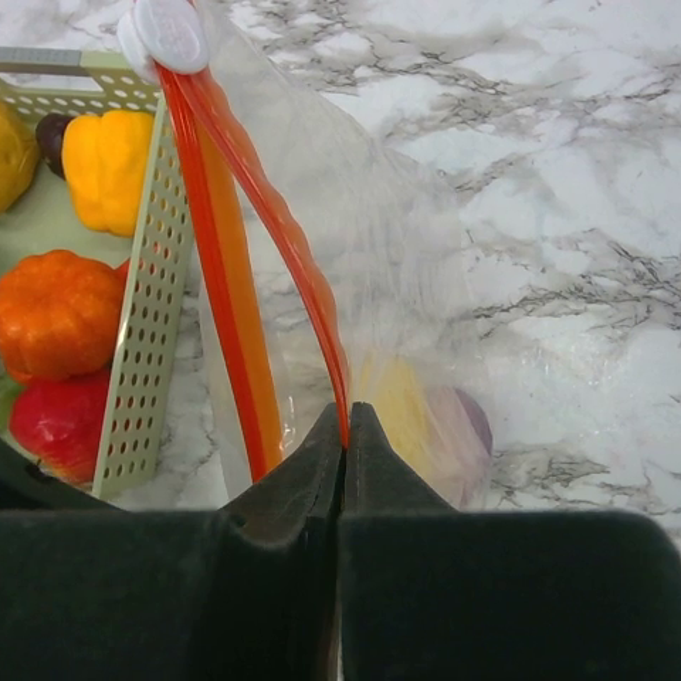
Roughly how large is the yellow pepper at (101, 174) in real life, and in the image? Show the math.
Physical span ≈ 8.0 cm
Edges: (93, 230), (112, 111)
Apparent span = √((112 − 93)² + (230 − 111)²) = 121 px
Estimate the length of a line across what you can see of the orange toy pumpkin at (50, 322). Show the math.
Physical span ≈ 7.9 cm
Edges: (42, 378), (61, 251)
Apparent span = √((61 − 42)² + (378 − 251)²) = 128 px
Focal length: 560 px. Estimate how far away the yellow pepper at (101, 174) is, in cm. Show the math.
Depth = focal length × physical span ÷ apparent span = 560 × 8.0 ÷ 121 = 37.0 cm
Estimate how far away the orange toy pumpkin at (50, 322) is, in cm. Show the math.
Depth = focal length × physical span ÷ apparent span = 560 × 7.9 ÷ 128 = 34.6 cm
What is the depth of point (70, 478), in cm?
35.4
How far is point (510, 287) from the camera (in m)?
0.391
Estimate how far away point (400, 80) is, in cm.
41.8
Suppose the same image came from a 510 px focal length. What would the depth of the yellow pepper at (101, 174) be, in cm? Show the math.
Depth = focal length × physical span ÷ apparent span = 510 × 8.0 ÷ 121 = 33.7 cm
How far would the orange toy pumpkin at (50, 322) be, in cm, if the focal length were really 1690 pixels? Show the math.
Depth = focal length × physical span ÷ apparent span = 1690 × 7.9 ÷ 128 = 104.3 cm
